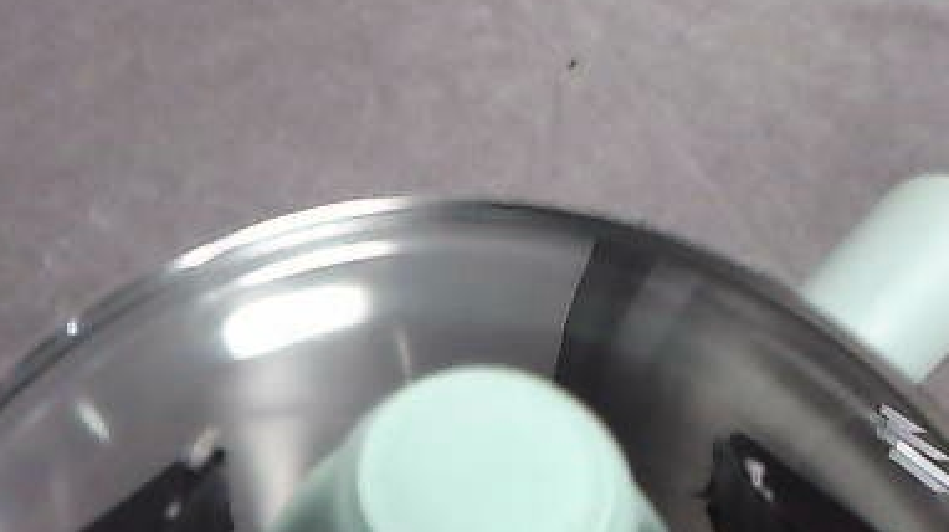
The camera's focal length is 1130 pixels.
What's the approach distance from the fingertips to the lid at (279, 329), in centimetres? Still 5.8 centimetres.
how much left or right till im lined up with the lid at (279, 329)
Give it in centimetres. From here, 3.2 centimetres left.
